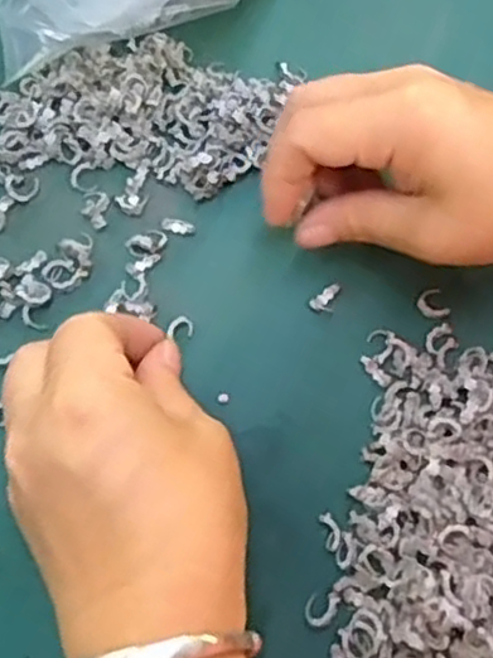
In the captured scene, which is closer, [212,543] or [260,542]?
[212,543]

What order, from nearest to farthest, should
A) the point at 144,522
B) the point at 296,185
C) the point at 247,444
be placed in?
the point at 144,522, the point at 296,185, the point at 247,444

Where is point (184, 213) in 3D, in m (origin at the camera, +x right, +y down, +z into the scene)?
(-0.026, -0.049, 0.340)

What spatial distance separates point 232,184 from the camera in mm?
342

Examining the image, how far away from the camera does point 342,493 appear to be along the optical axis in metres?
0.31

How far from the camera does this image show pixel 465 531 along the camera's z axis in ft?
0.97

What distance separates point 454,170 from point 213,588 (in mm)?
148

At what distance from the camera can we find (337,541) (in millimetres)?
305

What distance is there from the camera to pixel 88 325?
0.27 metres

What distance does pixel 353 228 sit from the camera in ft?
0.97

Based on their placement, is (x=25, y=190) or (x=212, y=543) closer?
(x=212, y=543)

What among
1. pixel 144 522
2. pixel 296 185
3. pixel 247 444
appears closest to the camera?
pixel 144 522

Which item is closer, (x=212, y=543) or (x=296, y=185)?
(x=212, y=543)

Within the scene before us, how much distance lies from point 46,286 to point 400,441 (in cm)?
15.2

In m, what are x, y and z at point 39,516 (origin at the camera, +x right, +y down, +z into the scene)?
(-0.059, 0.053, 0.248)

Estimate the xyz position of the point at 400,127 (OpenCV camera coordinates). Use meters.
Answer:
(0.051, -0.066, 0.257)

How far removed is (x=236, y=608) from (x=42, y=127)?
0.21 metres

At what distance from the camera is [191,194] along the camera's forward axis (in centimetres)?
34.1

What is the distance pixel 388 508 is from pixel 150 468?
0.348 ft

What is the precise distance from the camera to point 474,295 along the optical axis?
0.33 meters

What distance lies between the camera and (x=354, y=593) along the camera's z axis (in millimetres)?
300

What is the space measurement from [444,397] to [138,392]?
0.12 metres

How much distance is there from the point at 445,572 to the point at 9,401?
0.16 m
